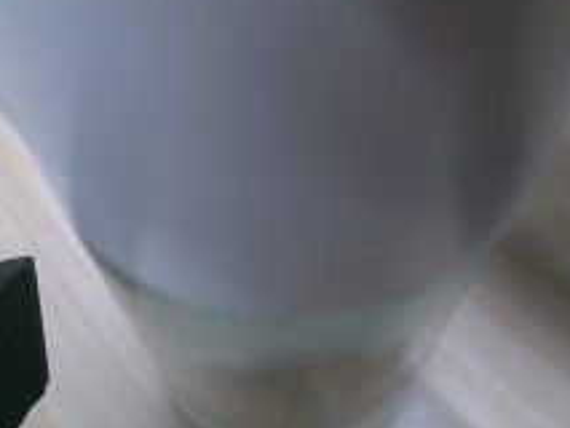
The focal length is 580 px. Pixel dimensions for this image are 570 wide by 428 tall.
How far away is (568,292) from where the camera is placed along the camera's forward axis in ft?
0.558

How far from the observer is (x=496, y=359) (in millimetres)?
159

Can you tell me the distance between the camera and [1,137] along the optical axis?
0.206 metres

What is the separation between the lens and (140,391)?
158 millimetres

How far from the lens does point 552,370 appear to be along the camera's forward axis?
0.157 meters

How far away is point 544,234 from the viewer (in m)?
0.181

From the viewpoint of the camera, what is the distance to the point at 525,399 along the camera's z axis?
0.500 feet
